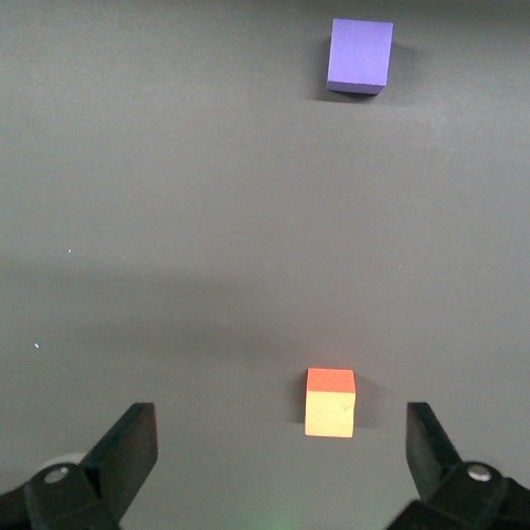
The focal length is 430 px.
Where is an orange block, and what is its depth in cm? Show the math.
Location: (331, 387)
Edges: (328, 435), (332, 369)
Size in pixels = √((332 - 328)² + (435 - 369)²) = 66 px
Actual size ≈ 8.2 cm
Distance = focal length · actual size / size in pixels = 430 · 8.2 / 66 = 53.4 cm
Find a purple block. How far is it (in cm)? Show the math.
Location: (360, 44)
Edges: (330, 53), (389, 59)
Size in pixels = √((389 - 330)² + (59 - 53)²) = 59 px
Actual size ≈ 5.9 cm
Distance = focal length · actual size / size in pixels = 430 · 5.9 / 59 = 43.0 cm
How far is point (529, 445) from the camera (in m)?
0.586
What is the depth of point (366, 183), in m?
0.515
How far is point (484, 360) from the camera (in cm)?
56.0
